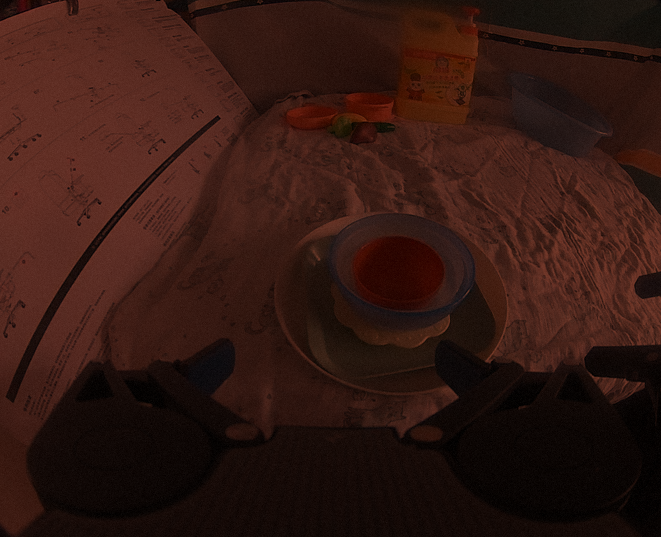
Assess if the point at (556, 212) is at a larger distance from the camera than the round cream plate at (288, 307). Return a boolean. true
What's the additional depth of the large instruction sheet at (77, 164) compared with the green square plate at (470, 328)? around 4.1 cm
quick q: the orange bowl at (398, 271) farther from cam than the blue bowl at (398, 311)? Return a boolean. true
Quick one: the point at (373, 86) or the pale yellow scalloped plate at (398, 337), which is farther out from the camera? the point at (373, 86)
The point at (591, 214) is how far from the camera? around 35.4 cm
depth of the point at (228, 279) around 28.8 cm
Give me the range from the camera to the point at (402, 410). around 17.9 cm
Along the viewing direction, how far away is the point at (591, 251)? around 29.9 cm
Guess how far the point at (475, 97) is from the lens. around 60.6 cm
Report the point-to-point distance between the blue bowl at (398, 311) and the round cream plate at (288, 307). around 9.0 cm
